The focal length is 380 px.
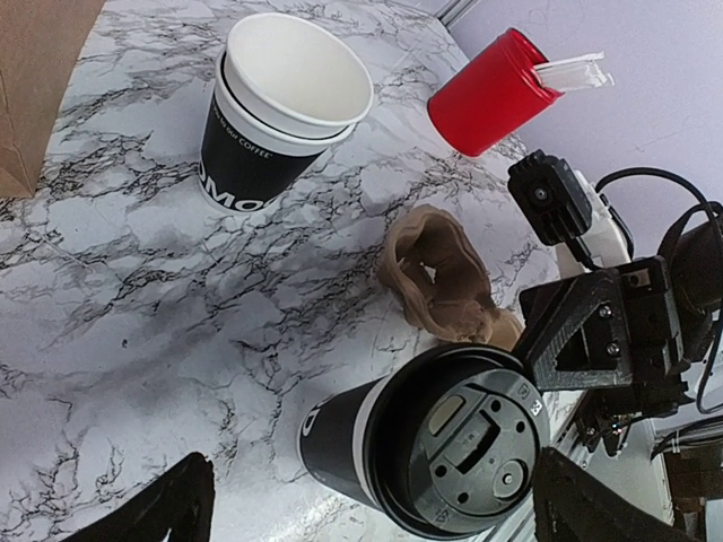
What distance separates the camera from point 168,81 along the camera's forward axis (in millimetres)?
269

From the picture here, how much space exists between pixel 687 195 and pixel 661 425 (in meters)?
0.464

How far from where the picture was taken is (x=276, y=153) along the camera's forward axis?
192mm

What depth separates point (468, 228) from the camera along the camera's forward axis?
16.57 inches

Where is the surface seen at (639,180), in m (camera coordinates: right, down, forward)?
(0.474, -0.171, 0.535)

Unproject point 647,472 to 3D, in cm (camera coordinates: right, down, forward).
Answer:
(54.4, 37.8, 53.8)

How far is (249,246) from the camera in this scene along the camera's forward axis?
0.267 meters

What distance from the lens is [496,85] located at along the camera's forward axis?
384 mm

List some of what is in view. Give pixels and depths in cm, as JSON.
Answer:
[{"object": "lid", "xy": [469, 453], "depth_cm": 13.7}]

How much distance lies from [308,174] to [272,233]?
7.1 cm

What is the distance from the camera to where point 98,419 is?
6.78 inches

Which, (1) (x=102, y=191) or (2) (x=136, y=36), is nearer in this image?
(1) (x=102, y=191)

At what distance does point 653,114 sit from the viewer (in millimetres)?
482

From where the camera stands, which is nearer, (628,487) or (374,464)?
(374,464)

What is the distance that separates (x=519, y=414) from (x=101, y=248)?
254 mm

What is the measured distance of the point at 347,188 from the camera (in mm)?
338

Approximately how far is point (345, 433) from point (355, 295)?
5.86 inches

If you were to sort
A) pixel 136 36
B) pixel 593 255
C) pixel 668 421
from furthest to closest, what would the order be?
pixel 668 421, pixel 136 36, pixel 593 255
